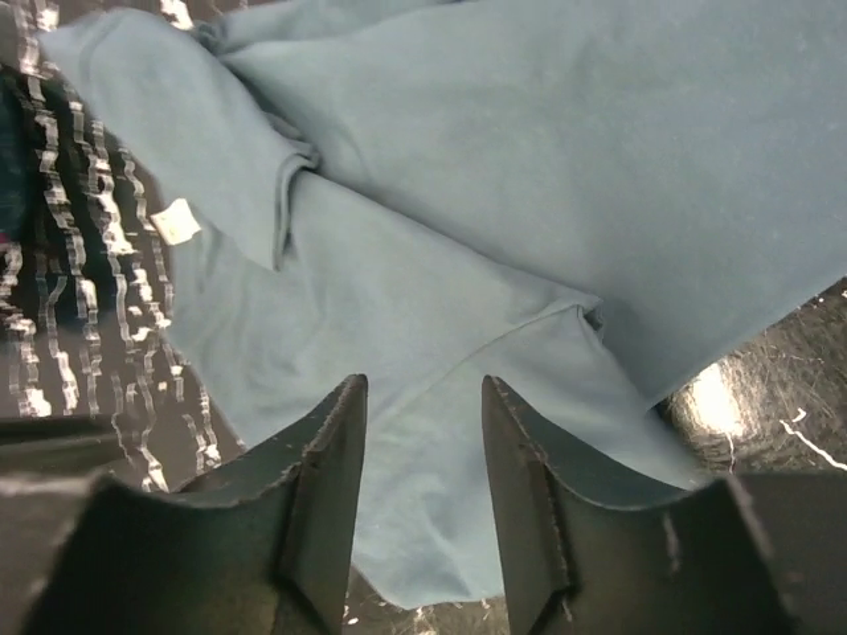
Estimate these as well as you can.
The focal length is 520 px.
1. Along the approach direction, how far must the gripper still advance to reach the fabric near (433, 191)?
17.2 centimeters
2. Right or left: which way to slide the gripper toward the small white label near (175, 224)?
Left
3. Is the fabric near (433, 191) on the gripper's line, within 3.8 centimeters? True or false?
False
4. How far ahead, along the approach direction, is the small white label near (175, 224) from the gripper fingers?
23.4 centimeters
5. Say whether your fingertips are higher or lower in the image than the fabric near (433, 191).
Lower
